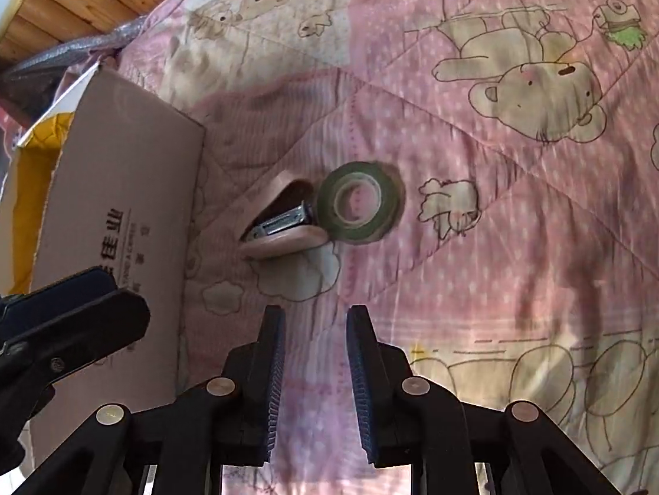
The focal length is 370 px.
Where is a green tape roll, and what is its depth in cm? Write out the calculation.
Location: (365, 229)
Edge pixels: (350, 243), (366, 162)
Size in pixels = √((366 - 350)² + (243 - 162)²) = 83 px
Physical size ≈ 5.0 cm
Depth = focal length · physical size / size in pixels = 370 · 5.0 / 83 = 22.3 cm
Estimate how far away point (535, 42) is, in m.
0.18
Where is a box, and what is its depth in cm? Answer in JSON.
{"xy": [102, 176], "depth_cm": 21.6}
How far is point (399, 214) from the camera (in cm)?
20.0
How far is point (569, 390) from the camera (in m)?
0.13
